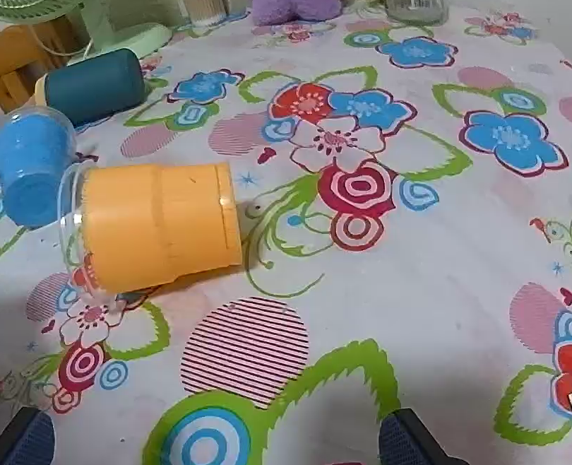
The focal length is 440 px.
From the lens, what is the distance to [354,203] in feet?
0.820

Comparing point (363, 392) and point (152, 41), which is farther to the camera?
point (152, 41)

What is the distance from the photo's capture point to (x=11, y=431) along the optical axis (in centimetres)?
8.1

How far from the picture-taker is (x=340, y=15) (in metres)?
0.531

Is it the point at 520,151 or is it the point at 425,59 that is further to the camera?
the point at 425,59

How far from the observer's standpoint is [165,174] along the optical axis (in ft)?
0.651

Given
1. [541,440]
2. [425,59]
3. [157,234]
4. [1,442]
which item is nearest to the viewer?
[1,442]

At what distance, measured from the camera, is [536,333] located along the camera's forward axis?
0.563 feet

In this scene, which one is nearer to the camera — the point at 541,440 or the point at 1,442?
the point at 1,442

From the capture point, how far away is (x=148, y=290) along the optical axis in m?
0.227

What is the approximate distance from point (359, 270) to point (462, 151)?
0.413ft

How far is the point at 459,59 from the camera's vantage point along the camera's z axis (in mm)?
385

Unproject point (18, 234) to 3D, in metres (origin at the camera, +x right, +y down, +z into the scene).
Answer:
(-0.209, -0.004, 0.297)

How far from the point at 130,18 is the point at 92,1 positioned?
0.417ft

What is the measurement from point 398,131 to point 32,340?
0.277 m

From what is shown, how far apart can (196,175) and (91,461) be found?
14.1 cm

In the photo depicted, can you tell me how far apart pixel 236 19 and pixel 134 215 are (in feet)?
1.706

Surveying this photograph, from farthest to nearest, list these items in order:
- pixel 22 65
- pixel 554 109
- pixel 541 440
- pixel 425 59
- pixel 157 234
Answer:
pixel 22 65
pixel 425 59
pixel 554 109
pixel 157 234
pixel 541 440

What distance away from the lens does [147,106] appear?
1.352 feet

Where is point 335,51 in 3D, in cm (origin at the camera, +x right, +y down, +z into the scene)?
(5.7, -19.2, 43.2)

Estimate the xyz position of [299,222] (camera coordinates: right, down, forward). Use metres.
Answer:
(0.007, -0.006, 0.247)

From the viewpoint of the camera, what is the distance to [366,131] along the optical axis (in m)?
0.306

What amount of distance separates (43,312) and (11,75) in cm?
70.4
